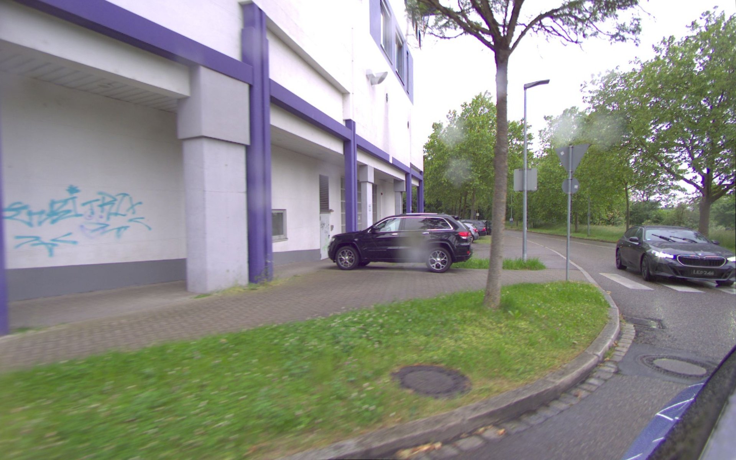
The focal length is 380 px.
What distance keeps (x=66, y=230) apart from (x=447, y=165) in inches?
1368

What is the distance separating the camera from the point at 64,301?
6643 millimetres

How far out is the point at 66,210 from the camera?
726cm

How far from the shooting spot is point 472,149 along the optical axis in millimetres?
36587

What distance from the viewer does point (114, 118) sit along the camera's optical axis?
8.04 metres

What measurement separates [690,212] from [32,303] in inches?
3762

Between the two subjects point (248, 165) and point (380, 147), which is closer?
point (248, 165)

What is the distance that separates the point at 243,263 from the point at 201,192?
1771mm

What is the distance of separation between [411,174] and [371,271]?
18.8m

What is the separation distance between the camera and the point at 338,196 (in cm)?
1998

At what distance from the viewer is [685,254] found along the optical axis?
31.3 feet

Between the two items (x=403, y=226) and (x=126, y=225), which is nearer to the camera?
(x=126, y=225)

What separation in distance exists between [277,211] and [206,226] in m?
6.55

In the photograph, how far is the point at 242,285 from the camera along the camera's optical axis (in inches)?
325

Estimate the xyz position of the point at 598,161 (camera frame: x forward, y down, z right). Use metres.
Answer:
(31.12, -5.06, 19.28)

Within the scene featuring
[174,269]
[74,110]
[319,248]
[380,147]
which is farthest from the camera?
[380,147]

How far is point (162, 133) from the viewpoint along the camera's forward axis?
8974mm

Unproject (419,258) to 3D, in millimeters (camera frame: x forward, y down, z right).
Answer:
(11602, 962, 1722)

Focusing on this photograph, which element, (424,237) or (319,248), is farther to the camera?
(319,248)

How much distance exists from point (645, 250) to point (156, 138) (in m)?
13.2

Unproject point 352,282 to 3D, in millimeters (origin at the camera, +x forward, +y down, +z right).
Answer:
(8954, 1295, -252)

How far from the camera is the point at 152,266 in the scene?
8744mm

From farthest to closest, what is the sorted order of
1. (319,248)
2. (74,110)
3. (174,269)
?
(319,248), (174,269), (74,110)
